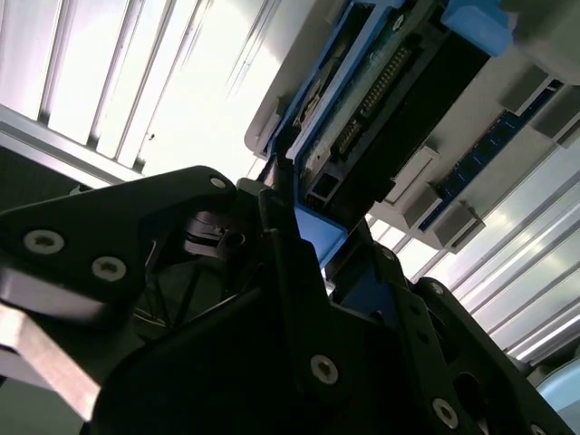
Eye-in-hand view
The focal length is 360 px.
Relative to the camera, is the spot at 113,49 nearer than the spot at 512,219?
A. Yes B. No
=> A. Yes
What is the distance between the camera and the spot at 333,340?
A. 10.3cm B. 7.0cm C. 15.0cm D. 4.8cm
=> B. 7.0cm
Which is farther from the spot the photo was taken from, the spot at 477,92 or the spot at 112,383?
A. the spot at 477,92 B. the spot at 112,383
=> A. the spot at 477,92
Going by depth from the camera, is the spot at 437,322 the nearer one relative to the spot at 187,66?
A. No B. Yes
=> B. Yes
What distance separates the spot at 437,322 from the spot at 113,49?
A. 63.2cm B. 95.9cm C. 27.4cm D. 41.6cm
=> C. 27.4cm
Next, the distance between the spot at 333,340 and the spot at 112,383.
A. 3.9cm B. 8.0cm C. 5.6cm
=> A. 3.9cm
